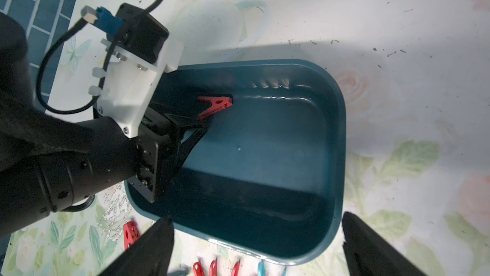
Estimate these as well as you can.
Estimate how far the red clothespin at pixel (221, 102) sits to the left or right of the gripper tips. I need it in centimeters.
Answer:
4.4 to the left
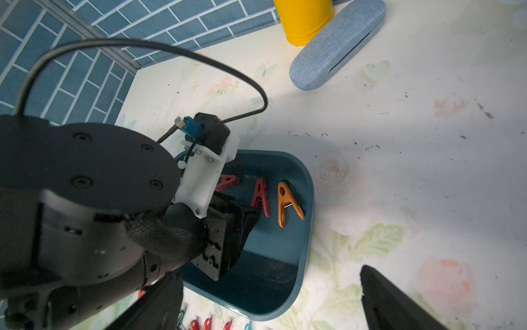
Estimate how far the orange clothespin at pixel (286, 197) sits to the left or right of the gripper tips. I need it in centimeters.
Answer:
2.7 to the right
